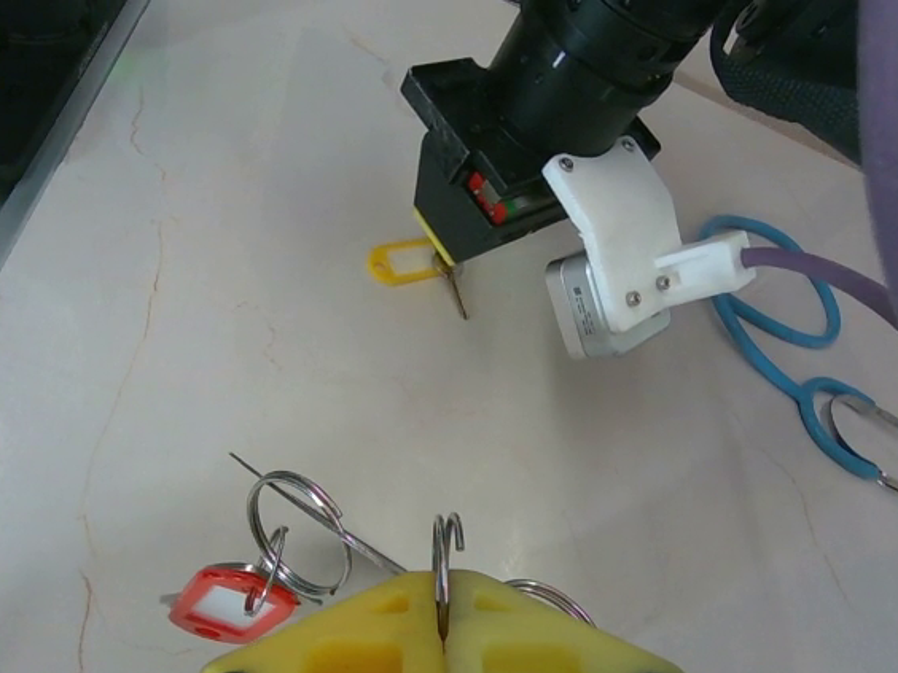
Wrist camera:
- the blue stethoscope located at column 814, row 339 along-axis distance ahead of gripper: 0.34 metres.
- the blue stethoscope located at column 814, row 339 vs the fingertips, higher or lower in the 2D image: Higher.
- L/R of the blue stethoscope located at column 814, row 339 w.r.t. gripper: Right.
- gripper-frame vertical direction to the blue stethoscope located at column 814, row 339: Down.
